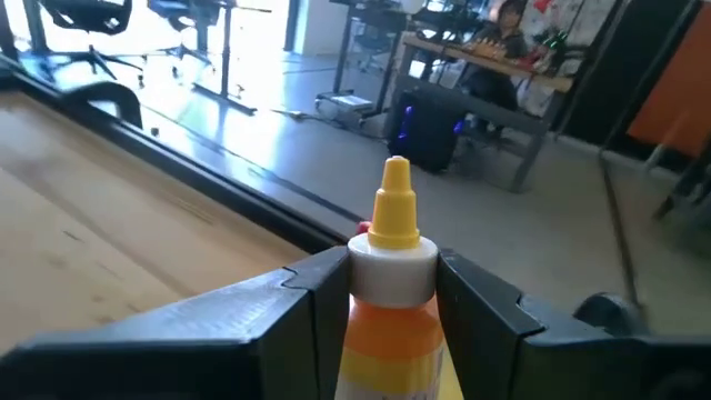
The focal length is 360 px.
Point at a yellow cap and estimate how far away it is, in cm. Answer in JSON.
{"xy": [393, 233], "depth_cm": 9.9}
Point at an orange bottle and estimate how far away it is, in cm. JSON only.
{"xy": [393, 345], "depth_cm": 9.6}
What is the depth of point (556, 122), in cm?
408.1
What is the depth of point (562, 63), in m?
2.679
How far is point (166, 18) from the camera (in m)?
3.066
